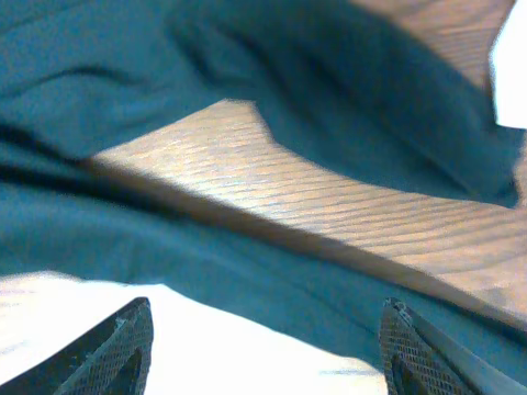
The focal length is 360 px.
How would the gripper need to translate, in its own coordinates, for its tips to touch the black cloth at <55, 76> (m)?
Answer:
left: 0.145 / up: 0.045 / forward: 0.181
